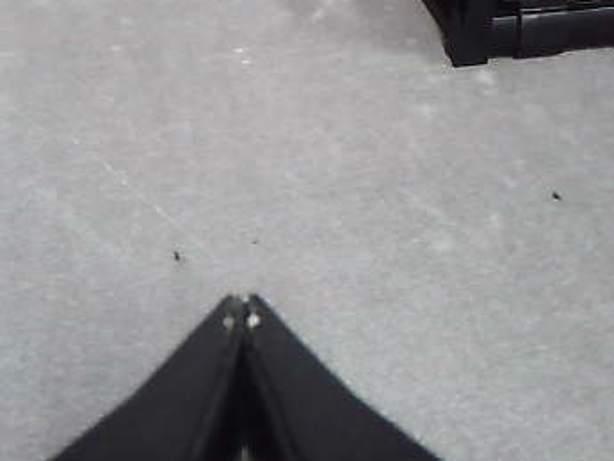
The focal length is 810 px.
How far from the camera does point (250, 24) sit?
1.257 feet

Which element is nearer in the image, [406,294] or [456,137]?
[406,294]

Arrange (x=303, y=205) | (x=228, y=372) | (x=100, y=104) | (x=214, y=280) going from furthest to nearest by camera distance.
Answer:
(x=100, y=104) > (x=303, y=205) > (x=214, y=280) > (x=228, y=372)

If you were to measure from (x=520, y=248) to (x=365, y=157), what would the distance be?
0.068m

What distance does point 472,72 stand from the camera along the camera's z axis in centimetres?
36.8

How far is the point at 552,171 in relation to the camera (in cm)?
32.2

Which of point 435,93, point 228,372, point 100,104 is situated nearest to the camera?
point 228,372

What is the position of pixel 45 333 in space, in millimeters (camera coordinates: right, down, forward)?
(-82, 32, 250)

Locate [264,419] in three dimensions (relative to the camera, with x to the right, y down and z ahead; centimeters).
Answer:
(-0.5, 2.3, 10.0)

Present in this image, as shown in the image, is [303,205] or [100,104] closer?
[303,205]

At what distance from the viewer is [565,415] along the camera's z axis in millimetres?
246

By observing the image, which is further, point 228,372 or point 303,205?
point 303,205

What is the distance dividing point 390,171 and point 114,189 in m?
0.106

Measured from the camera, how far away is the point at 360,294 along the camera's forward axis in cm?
27.2

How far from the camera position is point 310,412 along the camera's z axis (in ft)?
0.307

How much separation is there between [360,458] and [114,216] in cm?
21.8

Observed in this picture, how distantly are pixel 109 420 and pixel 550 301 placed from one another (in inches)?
8.32

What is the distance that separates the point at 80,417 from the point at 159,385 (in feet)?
0.475

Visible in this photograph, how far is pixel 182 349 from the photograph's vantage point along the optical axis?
0.359ft

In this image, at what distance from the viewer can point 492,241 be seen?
29.3 centimetres

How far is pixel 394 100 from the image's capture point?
34.8cm

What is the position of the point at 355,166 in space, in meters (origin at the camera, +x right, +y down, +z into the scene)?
(0.019, -0.025, 0.316)

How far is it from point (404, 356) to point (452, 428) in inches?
1.02
